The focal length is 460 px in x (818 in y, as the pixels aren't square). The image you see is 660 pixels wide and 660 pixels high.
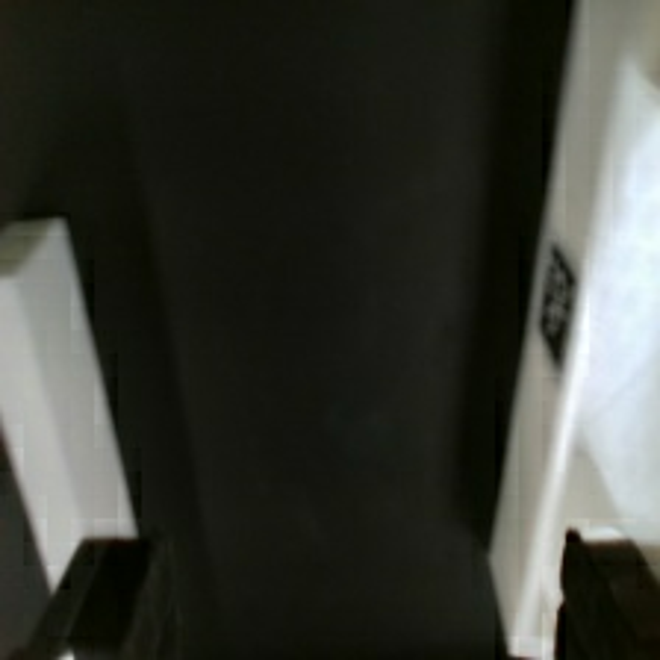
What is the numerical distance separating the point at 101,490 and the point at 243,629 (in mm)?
84

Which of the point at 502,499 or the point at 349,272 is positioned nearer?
the point at 349,272

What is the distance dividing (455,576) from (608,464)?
72 mm

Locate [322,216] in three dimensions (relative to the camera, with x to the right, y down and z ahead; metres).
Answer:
(-0.005, -0.023, 0.174)

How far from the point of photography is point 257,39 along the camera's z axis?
6.16 inches

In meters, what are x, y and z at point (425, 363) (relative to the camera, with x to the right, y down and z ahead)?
(0.038, 0.009, 0.192)

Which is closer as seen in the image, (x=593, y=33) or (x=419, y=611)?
(x=593, y=33)

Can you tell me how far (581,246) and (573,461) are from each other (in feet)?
0.22

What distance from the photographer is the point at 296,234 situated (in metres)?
0.18

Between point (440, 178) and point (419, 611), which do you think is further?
point (419, 611)

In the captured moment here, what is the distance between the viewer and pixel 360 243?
0.580 ft

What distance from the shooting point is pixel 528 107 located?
15.9 cm

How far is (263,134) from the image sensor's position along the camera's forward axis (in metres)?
0.17

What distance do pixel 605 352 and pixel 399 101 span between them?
0.10 metres

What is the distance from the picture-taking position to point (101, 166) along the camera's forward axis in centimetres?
17.2

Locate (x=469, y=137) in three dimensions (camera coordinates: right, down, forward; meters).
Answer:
(0.047, -0.037, 0.163)

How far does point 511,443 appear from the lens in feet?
0.64

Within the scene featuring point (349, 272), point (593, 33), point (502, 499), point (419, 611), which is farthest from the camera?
point (419, 611)

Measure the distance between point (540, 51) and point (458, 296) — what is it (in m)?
0.06

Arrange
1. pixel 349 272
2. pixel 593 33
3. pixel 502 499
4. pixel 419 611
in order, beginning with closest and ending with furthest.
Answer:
1. pixel 593 33
2. pixel 349 272
3. pixel 502 499
4. pixel 419 611

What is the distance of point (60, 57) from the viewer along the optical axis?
16.3 cm

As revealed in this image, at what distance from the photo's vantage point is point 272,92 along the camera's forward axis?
0.529ft

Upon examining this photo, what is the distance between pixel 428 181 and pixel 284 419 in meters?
0.08
